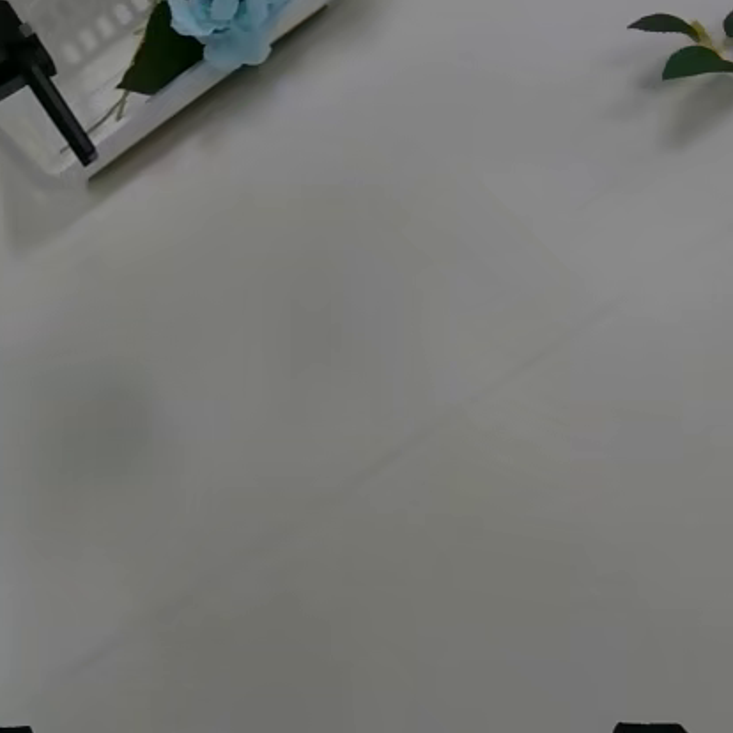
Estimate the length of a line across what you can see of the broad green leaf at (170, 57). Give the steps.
Actual span: about 4.6 cm
Edges: (141, 44), (189, 66)
Apparent span = sqrt((189 - 141)^2 + (66 - 44)^2) = 53 px
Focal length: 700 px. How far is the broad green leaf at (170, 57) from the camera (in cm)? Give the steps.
Depth = focal length * actual span / apparent span = 700 * 4.6 / 53 = 60.8 cm
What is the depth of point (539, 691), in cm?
28.9
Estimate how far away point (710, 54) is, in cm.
40.5
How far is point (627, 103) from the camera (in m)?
0.434
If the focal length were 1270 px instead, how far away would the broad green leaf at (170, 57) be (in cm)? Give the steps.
Depth = focal length * actual span / apparent span = 1270 * 4.6 / 53 = 110.2 cm
